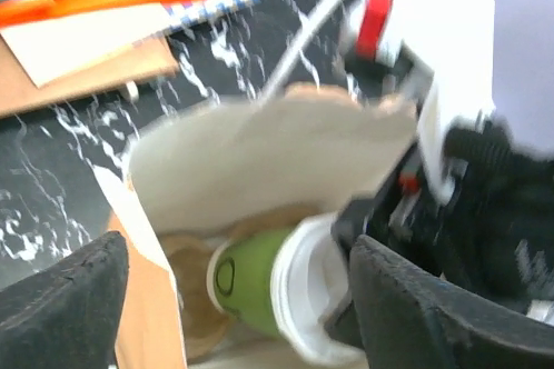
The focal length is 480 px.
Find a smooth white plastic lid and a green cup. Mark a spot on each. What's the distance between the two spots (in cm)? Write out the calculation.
Smooth white plastic lid: at (310, 272), depth: about 26.9 cm
Green cup: at (241, 261), depth: about 32.0 cm
Gap across the image: about 3.9 cm
Depth gap = 32.0 - 26.9 = 5.1 cm
Straight-line distance = sqrt(gap across the image^2 + depth gap^2) = sqrt(3.9^2 + 5.1^2) = 6.4 cm
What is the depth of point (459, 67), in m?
0.159
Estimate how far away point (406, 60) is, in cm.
16.2
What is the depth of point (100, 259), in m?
0.125
